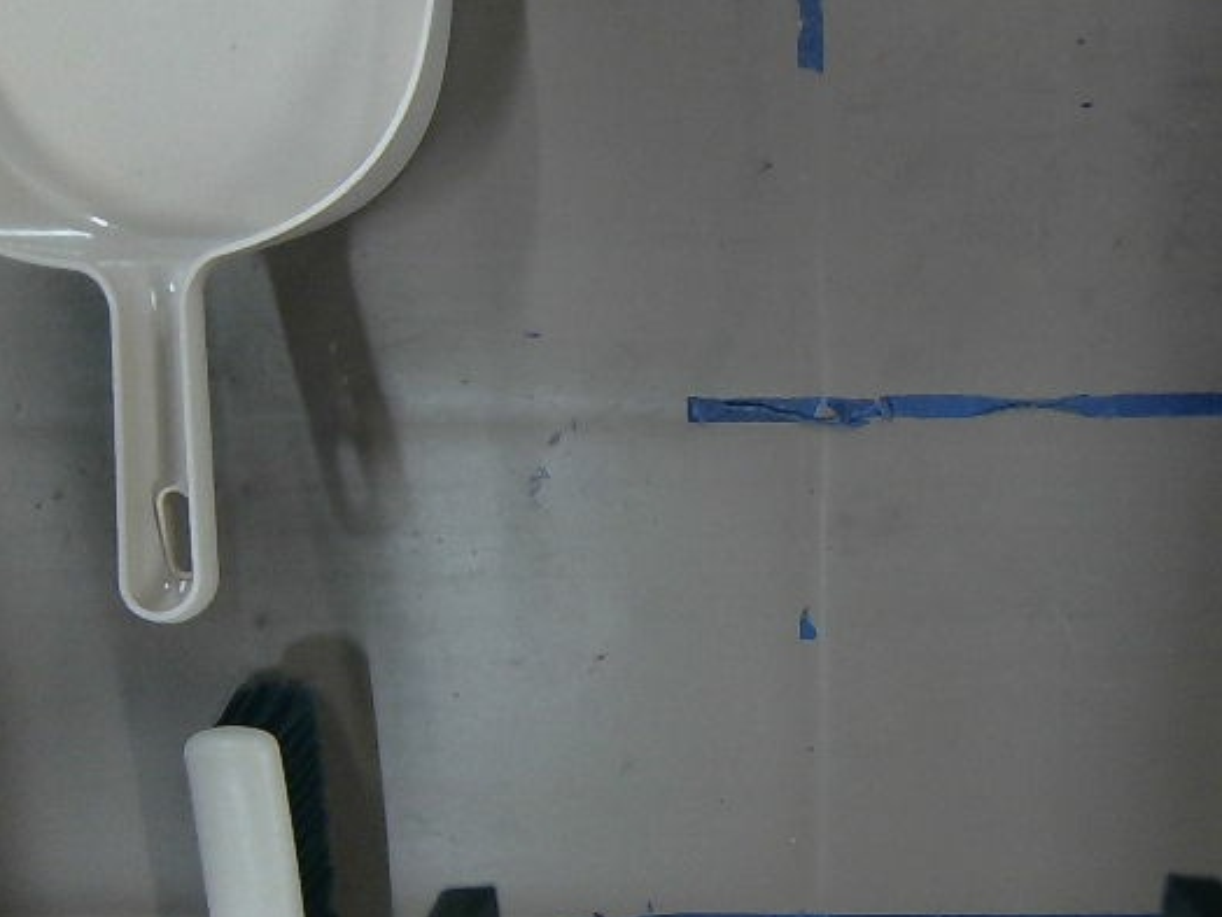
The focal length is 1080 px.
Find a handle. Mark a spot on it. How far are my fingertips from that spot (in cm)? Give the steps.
Where the fingertips would meet: pixel (824, 914), depth ≈ 16.0 cm
Handle: pixel (162, 397), depth ≈ 38.0 cm
Forward = object depth - fingertip depth = 38.0 - 16.0 = 22.0 cm
Right of the fingertips ≈ -21.9 cm
Down from the fingertips ≈ -9.9 cm
Total distance = sqrt(forward^2 + right^2 + down^2) = sqrt(22.0^2 + (-21.9)^2 + (-9.9)^2) = 32.6 cm
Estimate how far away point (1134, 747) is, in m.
0.480
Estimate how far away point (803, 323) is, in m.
0.448
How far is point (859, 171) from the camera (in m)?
0.435
